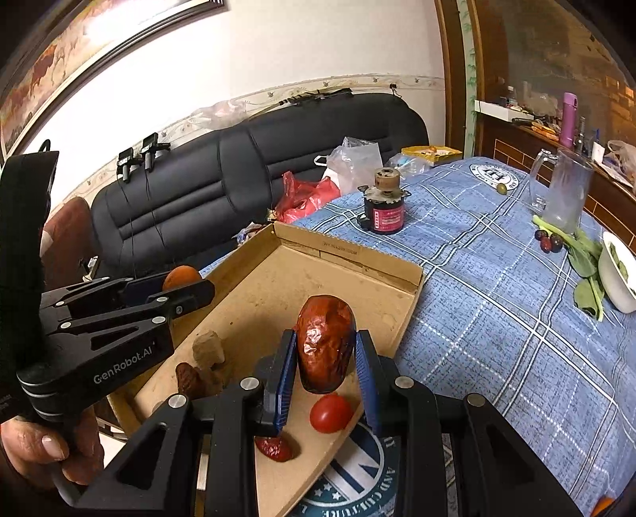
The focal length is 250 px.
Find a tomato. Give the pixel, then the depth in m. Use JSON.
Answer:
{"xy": [331, 413], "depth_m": 0.156}

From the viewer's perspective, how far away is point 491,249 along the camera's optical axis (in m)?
0.284

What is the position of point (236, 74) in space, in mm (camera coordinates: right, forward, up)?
(-432, 850, 980)

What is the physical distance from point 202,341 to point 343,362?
0.156 meters

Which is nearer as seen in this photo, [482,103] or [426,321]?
[426,321]

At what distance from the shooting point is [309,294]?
0.884ft

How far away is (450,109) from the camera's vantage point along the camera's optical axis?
3.341 ft

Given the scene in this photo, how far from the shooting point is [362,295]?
0.262 m

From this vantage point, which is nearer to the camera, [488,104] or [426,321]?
[426,321]

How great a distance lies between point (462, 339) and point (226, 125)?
46.40 inches

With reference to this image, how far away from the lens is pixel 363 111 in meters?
0.981

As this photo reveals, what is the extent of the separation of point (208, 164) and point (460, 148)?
139.4cm

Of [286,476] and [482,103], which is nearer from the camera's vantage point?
[286,476]

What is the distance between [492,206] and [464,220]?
0.089 m

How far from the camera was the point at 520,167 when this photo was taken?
2.353 feet

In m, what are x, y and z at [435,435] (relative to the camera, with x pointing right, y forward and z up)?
(0.029, 0.049, -0.042)

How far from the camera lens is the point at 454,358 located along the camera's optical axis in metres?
0.196

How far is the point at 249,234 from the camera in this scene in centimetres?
94.5

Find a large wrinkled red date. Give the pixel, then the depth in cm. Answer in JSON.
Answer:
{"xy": [325, 348], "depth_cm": 10.1}
